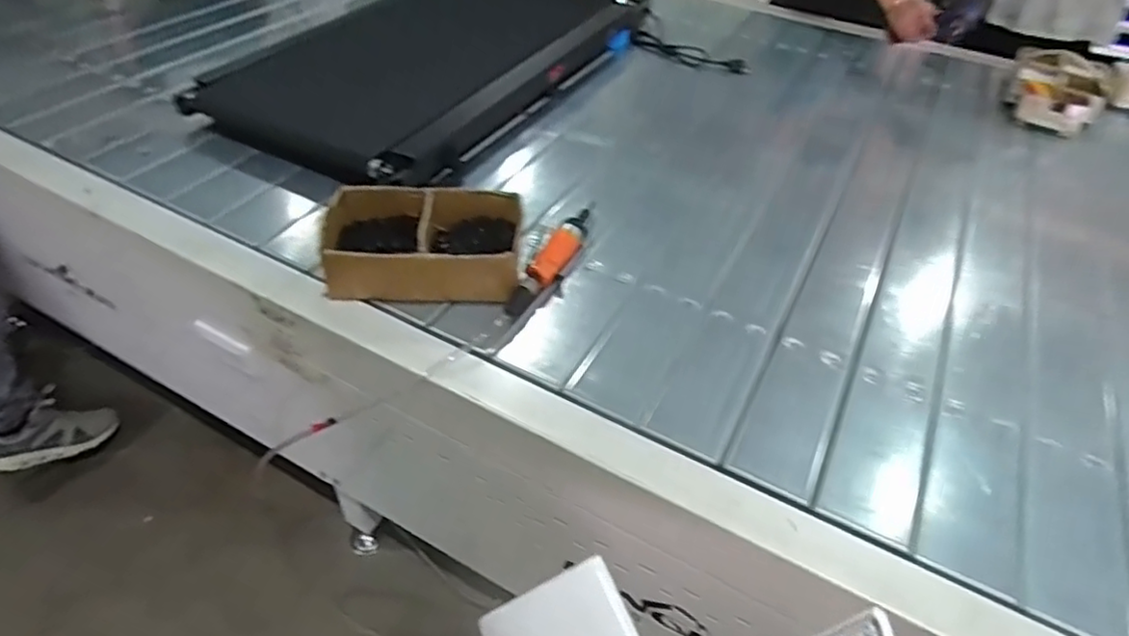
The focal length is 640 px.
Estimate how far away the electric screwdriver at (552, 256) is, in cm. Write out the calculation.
Opposite edges: (591, 209), (509, 318)
True size across the view ≈ 19.5 cm
Apparent size = √((591 − 509)² + (318 − 209)²) = 136 px
Distance from the camera = focal length × true size / apparent size = 640 × 19.5 / 136 = 91.8 cm
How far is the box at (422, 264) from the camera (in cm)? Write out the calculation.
Opposite edges: (319, 243), (519, 249)
True size across the view ≈ 27.6 cm
Apparent size = √((519 − 319)² + (249 − 243)²) = 200 px
Distance from the camera = focal length × true size / apparent size = 640 × 27.6 / 200 = 88.3 cm
